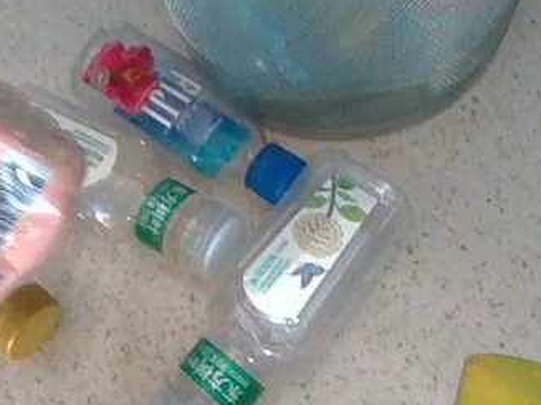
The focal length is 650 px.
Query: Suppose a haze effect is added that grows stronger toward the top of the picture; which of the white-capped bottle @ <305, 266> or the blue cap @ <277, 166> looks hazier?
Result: the blue cap
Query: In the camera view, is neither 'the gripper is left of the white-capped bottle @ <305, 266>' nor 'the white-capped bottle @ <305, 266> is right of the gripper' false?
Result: yes
